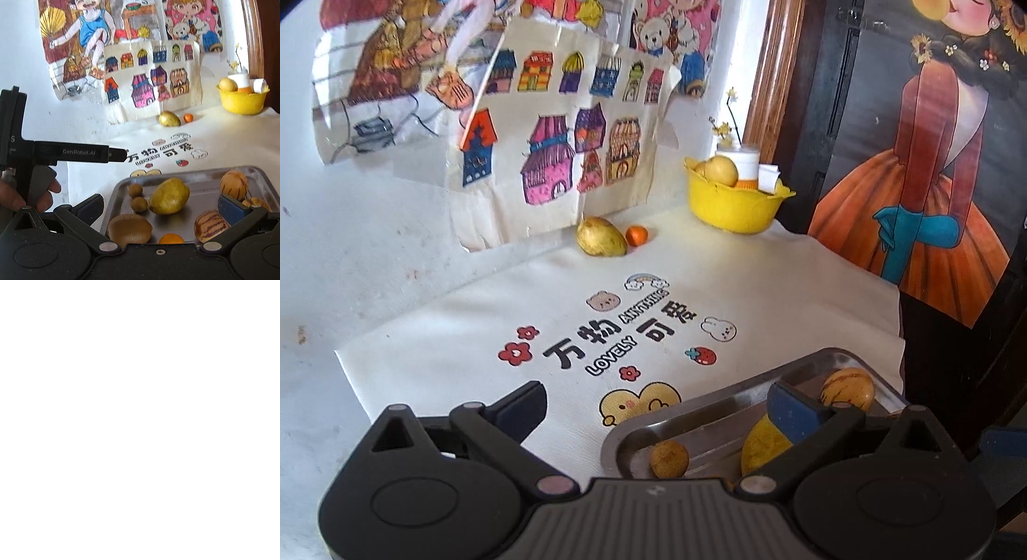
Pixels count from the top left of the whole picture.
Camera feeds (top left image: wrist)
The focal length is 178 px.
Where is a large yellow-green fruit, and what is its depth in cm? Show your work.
Pixel: (169, 199)
Endpoints: (154, 213), (184, 183)
Size in pixels = sqrt((184 - 154)**2 + (213 - 183)**2) = 42 px
Actual size ~ 6.7 cm
Distance = focal length * actual size / size in pixels = 178 * 6.7 / 42 = 28.4 cm
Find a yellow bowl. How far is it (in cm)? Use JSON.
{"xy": [241, 103], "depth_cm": 54.3}
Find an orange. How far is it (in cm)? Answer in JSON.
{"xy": [171, 238], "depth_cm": 21.3}
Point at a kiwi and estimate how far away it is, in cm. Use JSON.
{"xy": [130, 228], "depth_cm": 22.5}
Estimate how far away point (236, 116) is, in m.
0.587
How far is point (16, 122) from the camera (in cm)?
13.2
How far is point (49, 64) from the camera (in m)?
0.390
